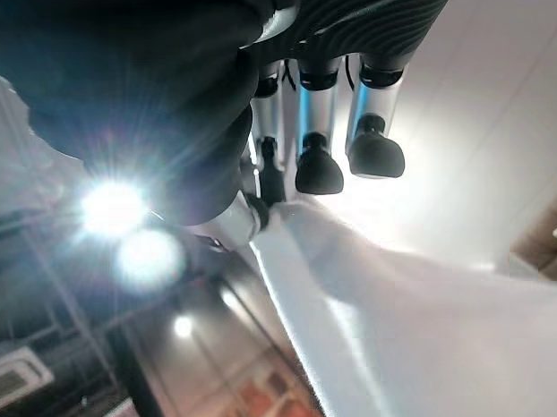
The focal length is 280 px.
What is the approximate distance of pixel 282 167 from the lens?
0.454 feet

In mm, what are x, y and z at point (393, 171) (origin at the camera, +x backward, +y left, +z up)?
(-128, -51, 17)

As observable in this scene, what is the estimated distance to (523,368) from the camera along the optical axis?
8.7 centimetres

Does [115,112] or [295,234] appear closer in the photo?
[115,112]

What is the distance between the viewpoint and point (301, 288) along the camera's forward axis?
108mm

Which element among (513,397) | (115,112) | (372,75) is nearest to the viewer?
(115,112)

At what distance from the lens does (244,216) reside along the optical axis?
11.0 cm

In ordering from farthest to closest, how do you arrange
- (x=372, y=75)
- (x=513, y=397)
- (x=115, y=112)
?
(x=372, y=75) > (x=513, y=397) > (x=115, y=112)

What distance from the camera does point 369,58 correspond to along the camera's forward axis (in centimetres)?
10.5

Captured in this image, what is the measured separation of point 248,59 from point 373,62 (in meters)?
0.062

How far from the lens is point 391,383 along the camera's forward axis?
89mm

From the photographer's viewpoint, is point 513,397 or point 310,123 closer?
point 513,397

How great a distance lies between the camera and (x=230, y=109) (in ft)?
0.204

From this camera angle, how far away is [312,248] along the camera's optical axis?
0.116 m

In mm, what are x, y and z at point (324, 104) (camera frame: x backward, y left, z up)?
(-132, -21, 48)

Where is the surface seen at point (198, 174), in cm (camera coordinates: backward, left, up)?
(-7.1, 2.0, 0.9)

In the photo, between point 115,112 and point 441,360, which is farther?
point 441,360

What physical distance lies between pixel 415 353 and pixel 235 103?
0.095 metres

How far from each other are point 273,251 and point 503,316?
8.4 centimetres

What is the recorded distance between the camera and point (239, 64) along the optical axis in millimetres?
62

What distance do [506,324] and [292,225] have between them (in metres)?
0.082

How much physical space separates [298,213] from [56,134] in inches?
3.53
